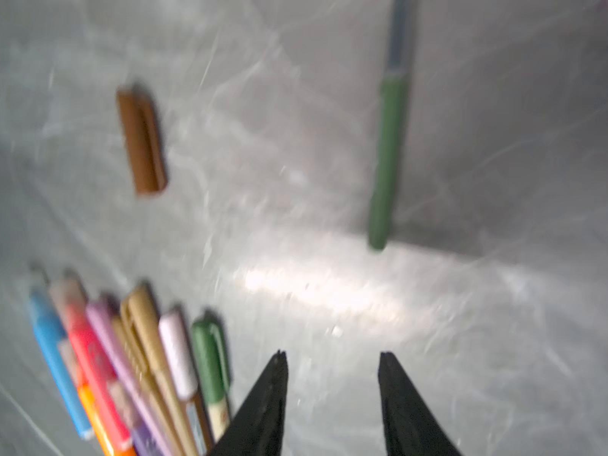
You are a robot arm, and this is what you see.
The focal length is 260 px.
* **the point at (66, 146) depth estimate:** 19.1 cm
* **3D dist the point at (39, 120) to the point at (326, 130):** 20.0 cm
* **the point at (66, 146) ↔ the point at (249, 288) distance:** 15.5 cm
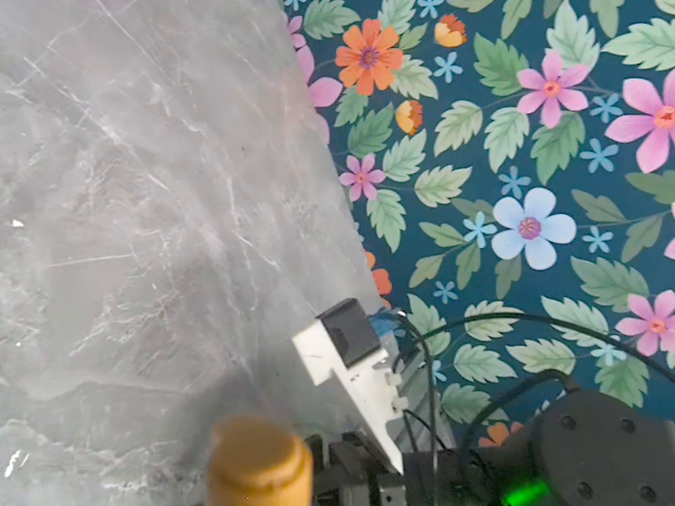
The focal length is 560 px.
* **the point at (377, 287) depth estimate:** 68.7 cm
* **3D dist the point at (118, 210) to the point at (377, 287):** 39.4 cm
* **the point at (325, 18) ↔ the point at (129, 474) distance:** 59.9 cm
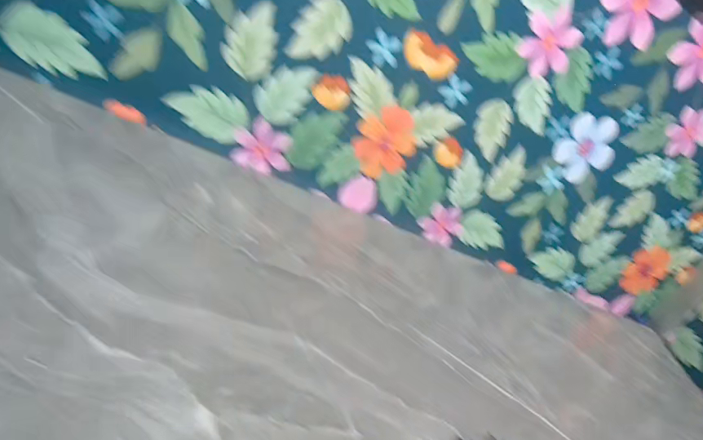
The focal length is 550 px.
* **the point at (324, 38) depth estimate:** 59.1 cm
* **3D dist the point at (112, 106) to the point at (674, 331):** 88.3 cm
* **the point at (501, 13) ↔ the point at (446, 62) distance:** 7.5 cm
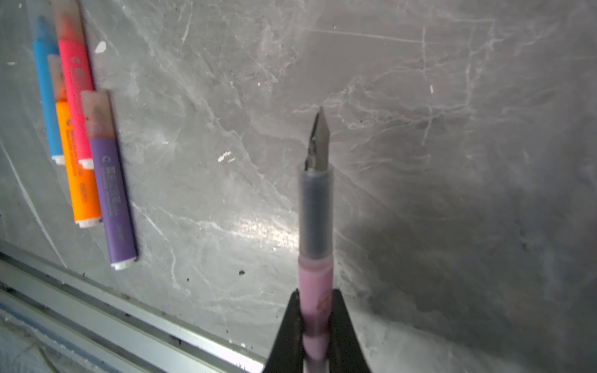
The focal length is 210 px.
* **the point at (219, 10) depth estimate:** 14.7 cm
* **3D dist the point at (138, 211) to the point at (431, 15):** 24.1 cm
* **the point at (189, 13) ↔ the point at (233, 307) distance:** 20.1 cm
